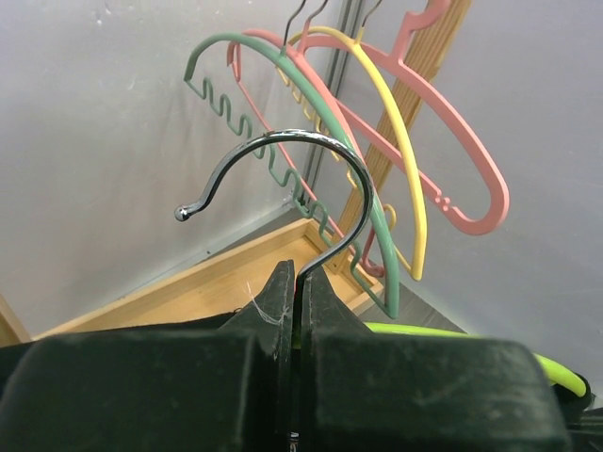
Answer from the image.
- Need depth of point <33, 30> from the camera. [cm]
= 36.3
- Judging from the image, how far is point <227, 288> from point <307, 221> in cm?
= 23.4
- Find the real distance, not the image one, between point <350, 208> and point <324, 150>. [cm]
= 26.1
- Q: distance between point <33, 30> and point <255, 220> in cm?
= 57.6
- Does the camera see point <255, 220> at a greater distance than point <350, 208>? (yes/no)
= yes
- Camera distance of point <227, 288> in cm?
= 72.0
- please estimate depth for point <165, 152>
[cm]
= 57.1
